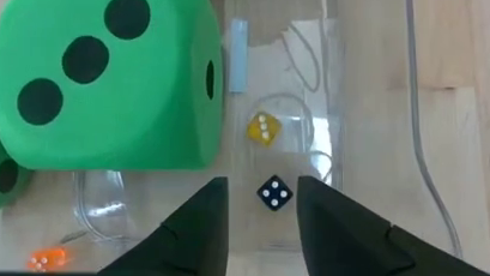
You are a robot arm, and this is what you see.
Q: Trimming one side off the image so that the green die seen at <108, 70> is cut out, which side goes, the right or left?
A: left
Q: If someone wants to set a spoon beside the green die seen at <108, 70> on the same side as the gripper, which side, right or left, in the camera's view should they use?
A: right
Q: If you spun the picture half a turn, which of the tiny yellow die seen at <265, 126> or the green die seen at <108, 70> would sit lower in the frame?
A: the green die
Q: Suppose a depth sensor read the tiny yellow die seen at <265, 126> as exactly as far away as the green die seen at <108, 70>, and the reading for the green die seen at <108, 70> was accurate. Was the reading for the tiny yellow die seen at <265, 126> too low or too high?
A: too low
